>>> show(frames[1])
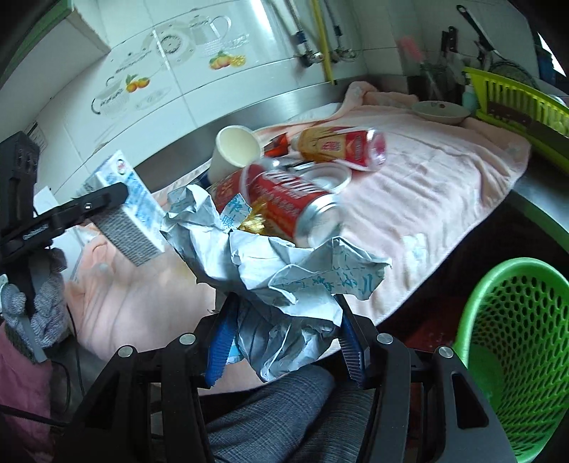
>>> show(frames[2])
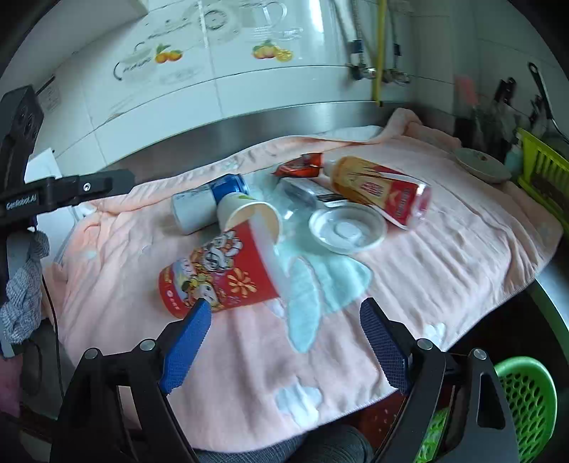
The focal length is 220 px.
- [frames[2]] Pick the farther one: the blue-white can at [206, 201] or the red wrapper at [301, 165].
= red wrapper
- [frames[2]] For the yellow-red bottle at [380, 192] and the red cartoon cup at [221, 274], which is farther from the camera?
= yellow-red bottle
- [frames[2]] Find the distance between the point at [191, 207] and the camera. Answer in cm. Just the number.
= 27.4
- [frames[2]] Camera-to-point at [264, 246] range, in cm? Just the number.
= 16.9
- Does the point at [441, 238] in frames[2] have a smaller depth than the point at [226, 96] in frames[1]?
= yes
